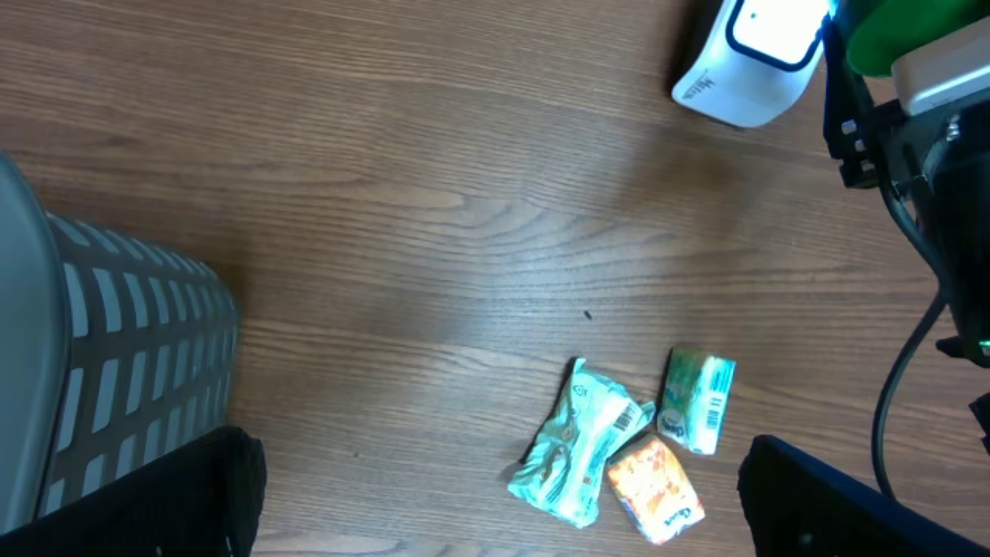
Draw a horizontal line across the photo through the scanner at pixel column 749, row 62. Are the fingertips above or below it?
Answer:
below
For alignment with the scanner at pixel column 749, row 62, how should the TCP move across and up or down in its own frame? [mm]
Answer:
right by 191 / up by 54
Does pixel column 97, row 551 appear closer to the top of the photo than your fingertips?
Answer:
no
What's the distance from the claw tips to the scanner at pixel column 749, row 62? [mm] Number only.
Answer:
396
